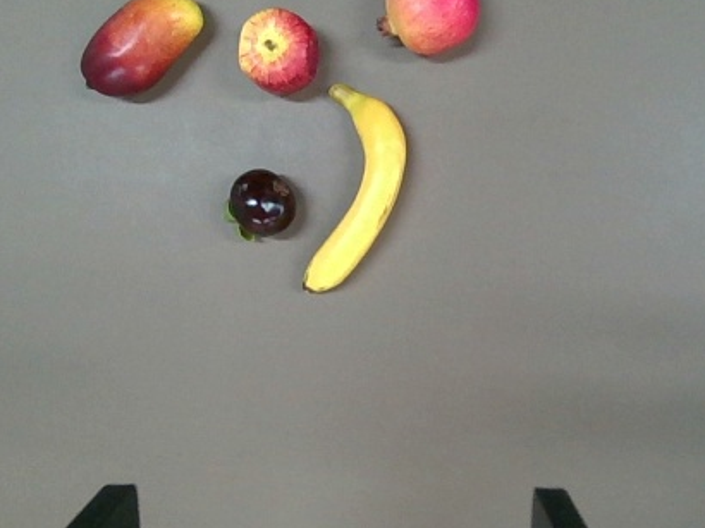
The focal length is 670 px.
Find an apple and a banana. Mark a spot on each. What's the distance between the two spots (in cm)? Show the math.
Apple: pixel (277, 47), depth ≈ 55.9 cm
Banana: pixel (363, 186), depth ≈ 59.0 cm
Gap in the image plane ≈ 13.4 cm
Depth gap = 59.0 − 55.9 = 3.1 cm
Straight-line distance = √(gap in the image plane² + depth gap²) = √(13.4² + 3.1²) = 13.8 cm
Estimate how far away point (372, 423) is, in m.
0.648
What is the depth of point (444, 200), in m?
0.622
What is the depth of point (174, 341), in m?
0.658
